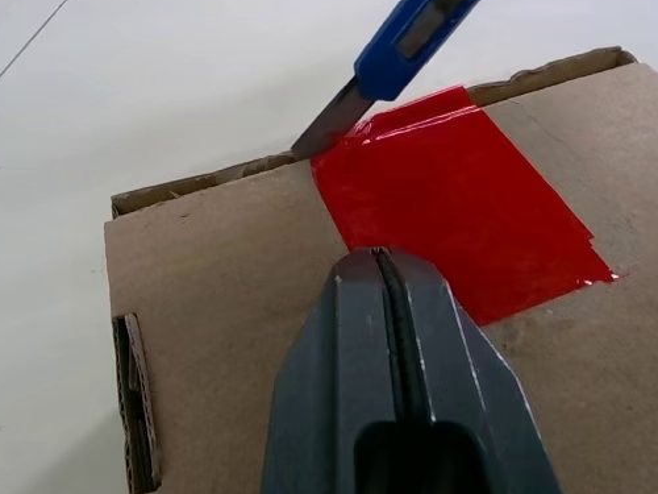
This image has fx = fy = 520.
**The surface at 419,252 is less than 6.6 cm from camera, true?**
nope

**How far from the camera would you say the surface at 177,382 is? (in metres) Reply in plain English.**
Seen from the camera, the surface at 177,382 lies at a depth of 0.096 m.

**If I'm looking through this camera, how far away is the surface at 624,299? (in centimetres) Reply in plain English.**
The surface at 624,299 sits 9.8 cm from the camera.

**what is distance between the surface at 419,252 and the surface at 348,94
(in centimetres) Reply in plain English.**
The straight-line distance between the surface at 419,252 and the surface at 348,94 is 4.0 cm.

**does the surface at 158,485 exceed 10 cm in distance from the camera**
nope

